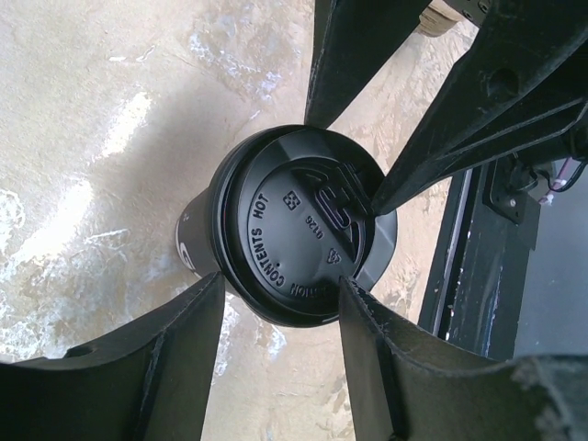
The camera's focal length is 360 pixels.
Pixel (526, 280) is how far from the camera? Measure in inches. About 17 inches from the camera.
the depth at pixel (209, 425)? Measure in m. Looks like 0.24 metres.
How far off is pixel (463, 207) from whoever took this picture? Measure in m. 0.40 metres.
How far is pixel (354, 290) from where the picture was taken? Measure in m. Somewhere near 0.12 metres.
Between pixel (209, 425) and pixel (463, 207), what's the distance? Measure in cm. They're about 33 centimetres apart.
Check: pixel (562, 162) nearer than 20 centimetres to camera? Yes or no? No
